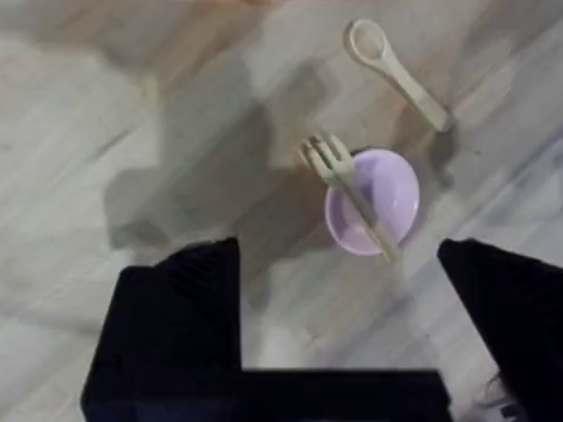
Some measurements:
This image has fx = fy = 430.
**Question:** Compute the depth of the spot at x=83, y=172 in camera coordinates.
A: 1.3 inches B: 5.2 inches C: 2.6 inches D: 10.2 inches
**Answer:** D

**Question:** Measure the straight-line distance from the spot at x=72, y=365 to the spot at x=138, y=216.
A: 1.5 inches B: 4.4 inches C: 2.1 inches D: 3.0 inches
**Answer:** B

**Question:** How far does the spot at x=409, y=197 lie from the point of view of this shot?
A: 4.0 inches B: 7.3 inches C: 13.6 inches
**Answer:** C

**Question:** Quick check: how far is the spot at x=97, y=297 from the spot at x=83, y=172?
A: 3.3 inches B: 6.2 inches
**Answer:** A

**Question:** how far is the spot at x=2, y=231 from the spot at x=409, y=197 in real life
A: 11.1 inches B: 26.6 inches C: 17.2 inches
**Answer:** A

